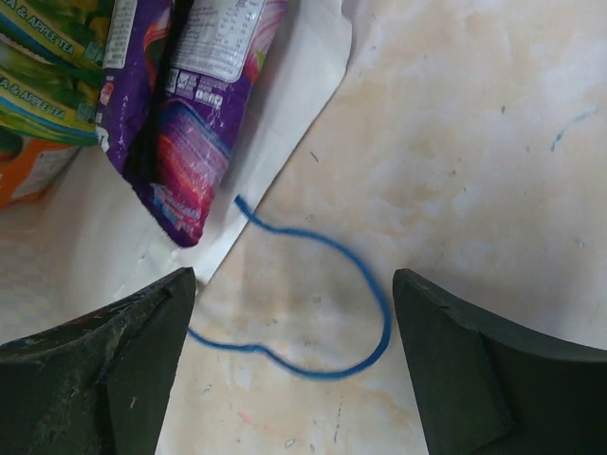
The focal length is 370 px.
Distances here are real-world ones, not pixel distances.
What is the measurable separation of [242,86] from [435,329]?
0.137 metres

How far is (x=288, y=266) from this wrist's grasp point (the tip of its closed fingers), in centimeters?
3.8

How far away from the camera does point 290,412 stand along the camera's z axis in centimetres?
17.8

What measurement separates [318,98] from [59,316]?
30.4 cm

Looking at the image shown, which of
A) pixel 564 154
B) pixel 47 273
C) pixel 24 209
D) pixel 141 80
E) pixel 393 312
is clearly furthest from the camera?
pixel 24 209

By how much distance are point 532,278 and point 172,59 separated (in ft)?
0.655

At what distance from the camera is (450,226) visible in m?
0.144

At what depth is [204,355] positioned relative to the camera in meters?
0.216

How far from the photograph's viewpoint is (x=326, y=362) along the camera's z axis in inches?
6.67

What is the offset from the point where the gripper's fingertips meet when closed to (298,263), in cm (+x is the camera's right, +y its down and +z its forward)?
(0.1, -0.4, 3.5)

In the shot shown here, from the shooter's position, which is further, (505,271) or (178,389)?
(178,389)

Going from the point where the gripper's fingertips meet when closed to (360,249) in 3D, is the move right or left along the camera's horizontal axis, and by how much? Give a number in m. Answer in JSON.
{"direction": "right", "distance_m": 0.029}

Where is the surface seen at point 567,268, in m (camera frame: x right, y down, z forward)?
(0.087, 0.013, 0.121)

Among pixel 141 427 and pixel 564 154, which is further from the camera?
pixel 564 154

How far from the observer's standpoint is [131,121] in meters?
0.203

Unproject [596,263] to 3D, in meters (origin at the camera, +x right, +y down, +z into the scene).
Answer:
(0.093, 0.010, 0.117)

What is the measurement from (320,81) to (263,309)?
0.120 metres

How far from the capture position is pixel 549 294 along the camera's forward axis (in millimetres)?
123

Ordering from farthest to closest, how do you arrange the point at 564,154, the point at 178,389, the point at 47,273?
1. the point at 47,273
2. the point at 178,389
3. the point at 564,154

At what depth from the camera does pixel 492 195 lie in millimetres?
136

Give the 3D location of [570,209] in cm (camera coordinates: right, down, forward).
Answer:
(8.9, -0.7, 12.2)

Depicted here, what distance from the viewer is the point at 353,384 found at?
161 mm

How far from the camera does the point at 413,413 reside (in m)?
0.145

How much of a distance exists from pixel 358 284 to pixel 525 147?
8.4cm

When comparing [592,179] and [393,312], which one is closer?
[592,179]

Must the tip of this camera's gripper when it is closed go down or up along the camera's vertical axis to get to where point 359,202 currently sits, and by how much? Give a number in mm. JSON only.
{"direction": "up", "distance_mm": 33}

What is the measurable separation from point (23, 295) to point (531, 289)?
0.450 meters
